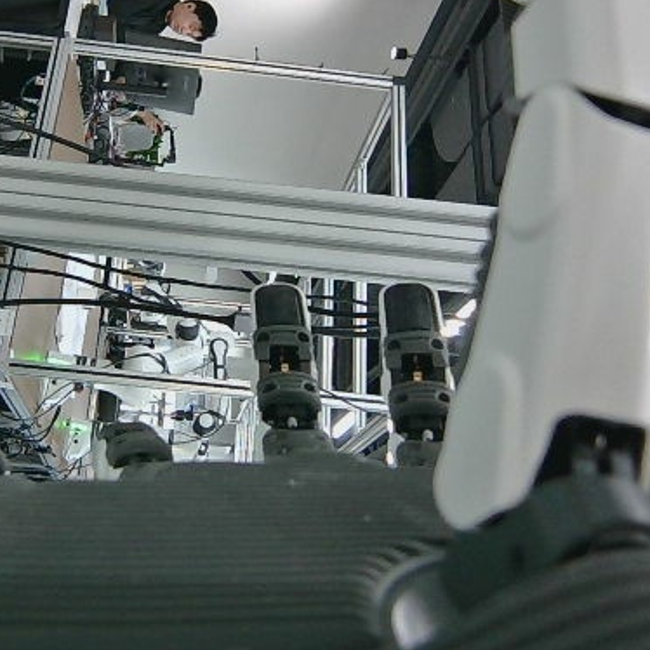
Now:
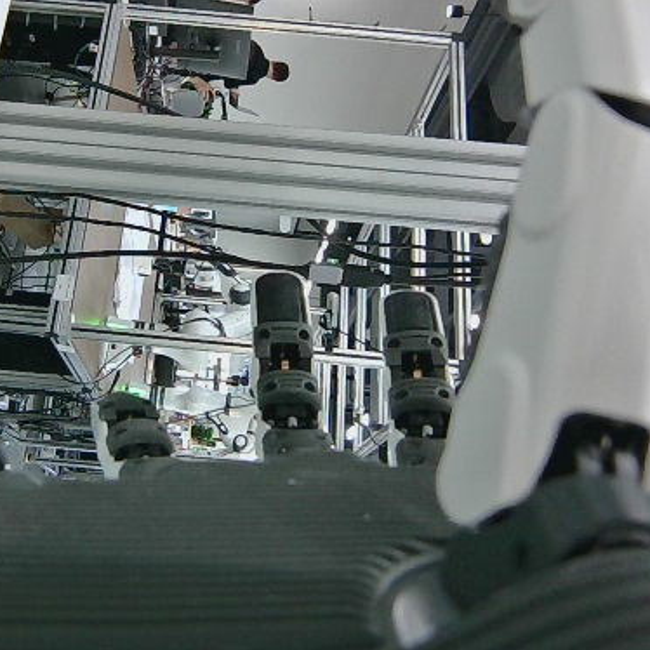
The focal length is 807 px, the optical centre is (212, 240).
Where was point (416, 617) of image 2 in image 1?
on the gripper
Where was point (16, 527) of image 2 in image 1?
on the gripper
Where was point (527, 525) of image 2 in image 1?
on the gripper
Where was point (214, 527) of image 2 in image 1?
on the gripper
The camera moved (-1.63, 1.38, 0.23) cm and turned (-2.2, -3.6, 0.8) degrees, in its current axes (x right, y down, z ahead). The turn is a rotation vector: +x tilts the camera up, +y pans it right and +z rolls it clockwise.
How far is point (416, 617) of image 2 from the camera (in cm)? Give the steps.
In image 1: it moves with the camera, so can't triangulate
Estimated depth ≈ 9.2 cm
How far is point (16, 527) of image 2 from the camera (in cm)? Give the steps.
In image 1: it moves with the camera, so can't triangulate
Estimated depth ≈ 10.2 cm
